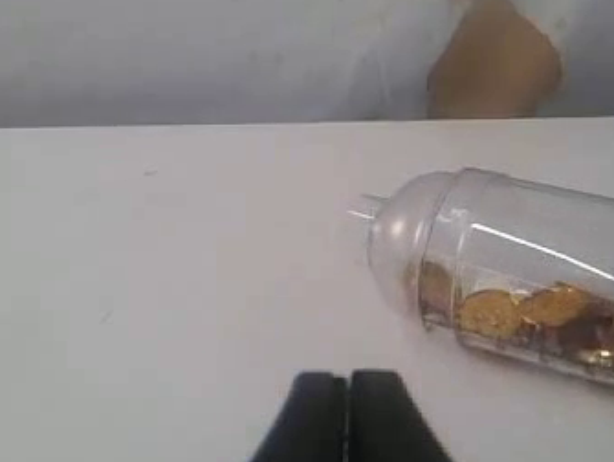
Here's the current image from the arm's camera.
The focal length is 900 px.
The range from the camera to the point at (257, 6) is 71.7 centimetres.
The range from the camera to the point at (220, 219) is 57.7 centimetres.
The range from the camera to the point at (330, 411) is 10.3 centimetres.
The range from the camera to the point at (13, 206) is 61.7 centimetres.
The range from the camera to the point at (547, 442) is 38.0 centimetres.
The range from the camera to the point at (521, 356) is 42.0 centimetres.
